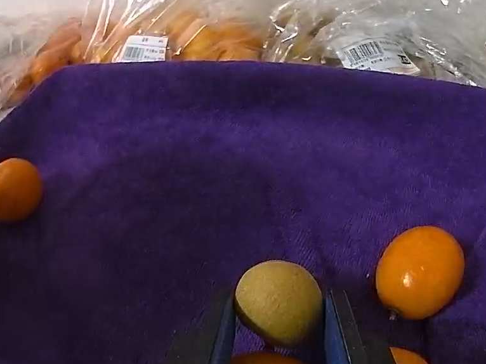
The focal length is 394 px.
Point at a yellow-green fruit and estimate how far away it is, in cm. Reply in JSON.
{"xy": [278, 301], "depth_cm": 10.9}
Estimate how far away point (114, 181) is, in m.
0.21
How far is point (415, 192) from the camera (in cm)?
18.3
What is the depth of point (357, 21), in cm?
23.2
